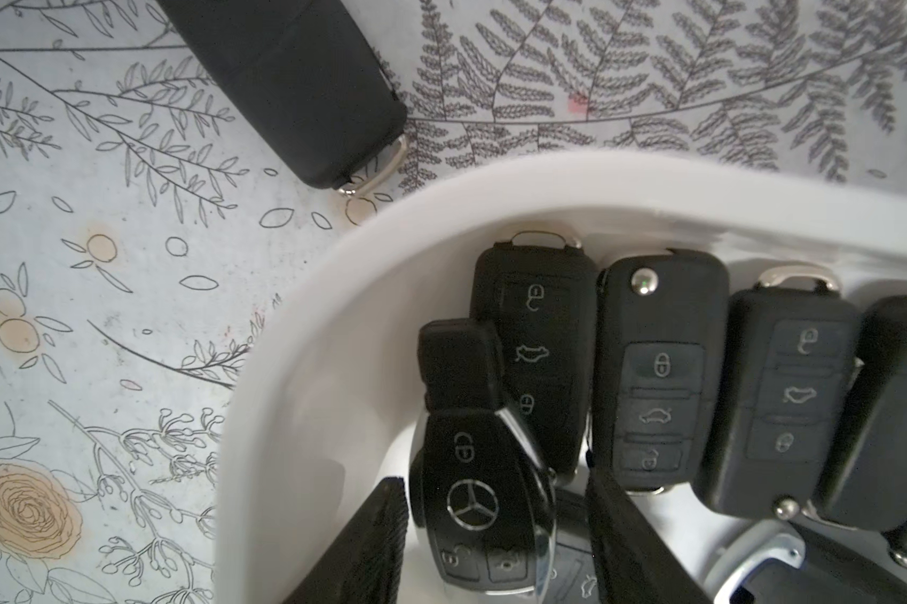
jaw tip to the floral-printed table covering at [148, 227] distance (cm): 12
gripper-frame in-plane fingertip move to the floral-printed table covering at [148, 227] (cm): 10 to the left; 5 up
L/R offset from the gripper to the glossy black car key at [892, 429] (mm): 105 to the right
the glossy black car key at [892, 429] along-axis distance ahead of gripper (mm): 5
